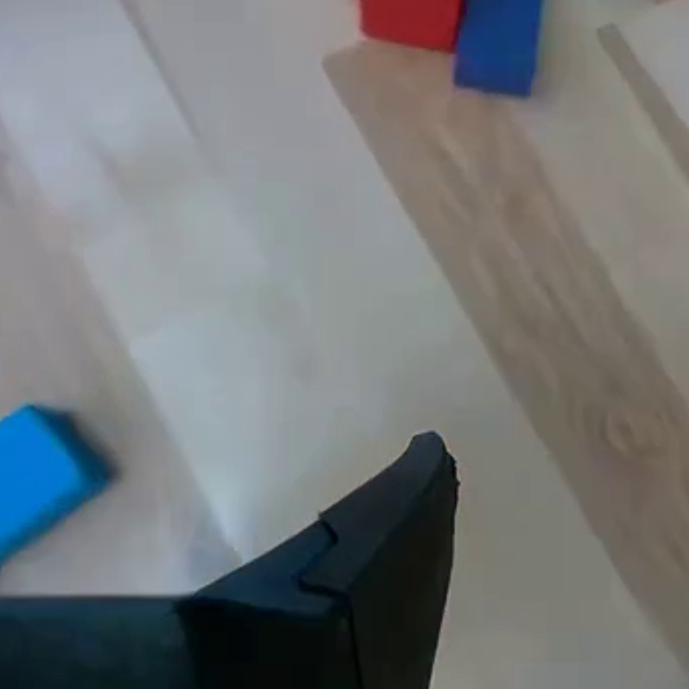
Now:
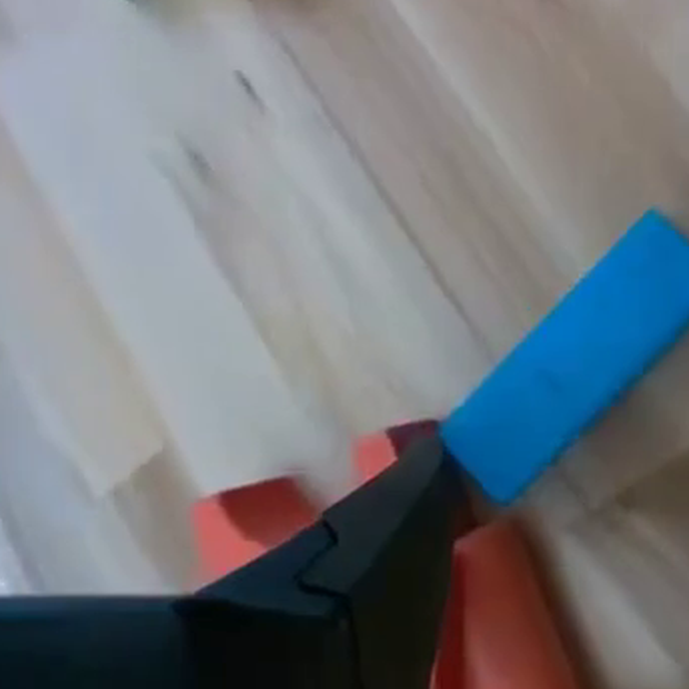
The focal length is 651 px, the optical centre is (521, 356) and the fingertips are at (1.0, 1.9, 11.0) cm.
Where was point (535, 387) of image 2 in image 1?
out of view
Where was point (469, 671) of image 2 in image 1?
out of view
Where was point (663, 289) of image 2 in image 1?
[23, 482]
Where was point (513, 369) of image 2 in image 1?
out of view
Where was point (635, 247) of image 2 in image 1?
out of view
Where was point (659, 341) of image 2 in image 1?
[9, 531]
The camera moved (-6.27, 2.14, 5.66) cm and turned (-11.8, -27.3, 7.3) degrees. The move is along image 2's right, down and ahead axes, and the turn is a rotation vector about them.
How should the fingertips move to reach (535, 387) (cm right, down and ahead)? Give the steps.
Match in image 1: out of view, so can't triangulate
Estimated depth ≈ 15.1 cm
Right of the camera = (x − centre x) × depth ÷ focal length = (535 − 521) × 15.1 ÷ 651 = 0.3 cm
Down from the camera = (y − centre y) × depth ÷ focal length = (387 − 356) × 15.1 ÷ 651 = 0.7 cm
From the fingertips = (right, down, depth) − fingertips = (0.3, 0.7, 15.1) − (1.0, 1.9, 11.0) = (-0.7, -1.2, 4.1) cm
If I closed now, would that point be between the fingertips? no
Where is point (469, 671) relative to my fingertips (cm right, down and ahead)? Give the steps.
Match in image 1: out of view, so can't triangulate
Estimated depth ≈ 13.7 cm
Right of the camera = (x − centre x) × depth ÷ focal length = (469 − 521) × 13.7 ÷ 651 = -1.1 cm
Down from the camera = (y − centre y) × depth ÷ focal length = (671 − 356) × 13.7 ÷ 651 = 6.6 cm
From the fingertips = (right, down, depth) − fingertips = (-1.1, 6.6, 13.7) − (1.0, 1.9, 11.0) = (-2.1, 4.7, 2.7) cm
If I closed now, would that point be between the fingertips? no
